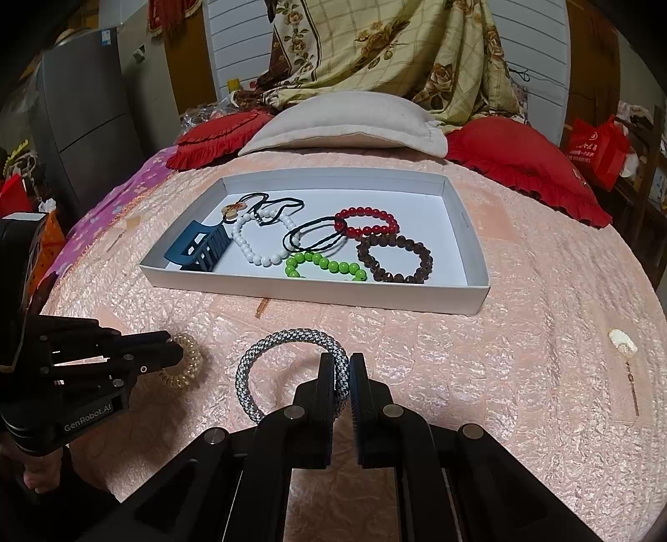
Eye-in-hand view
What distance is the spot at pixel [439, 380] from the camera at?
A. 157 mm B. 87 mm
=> A. 157 mm
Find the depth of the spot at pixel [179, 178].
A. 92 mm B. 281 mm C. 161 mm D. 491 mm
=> D. 491 mm
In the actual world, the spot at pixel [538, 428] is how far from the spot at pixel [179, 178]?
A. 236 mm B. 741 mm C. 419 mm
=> B. 741 mm
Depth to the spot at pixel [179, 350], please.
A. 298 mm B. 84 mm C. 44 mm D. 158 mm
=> D. 158 mm
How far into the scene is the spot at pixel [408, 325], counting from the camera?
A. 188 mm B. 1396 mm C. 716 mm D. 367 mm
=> A. 188 mm
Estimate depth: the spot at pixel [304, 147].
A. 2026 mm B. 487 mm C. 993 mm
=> B. 487 mm
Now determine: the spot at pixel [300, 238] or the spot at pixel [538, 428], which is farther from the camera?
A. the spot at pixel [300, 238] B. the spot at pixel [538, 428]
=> A. the spot at pixel [300, 238]
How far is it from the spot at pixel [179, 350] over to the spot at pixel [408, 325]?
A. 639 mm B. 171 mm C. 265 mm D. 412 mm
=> B. 171 mm
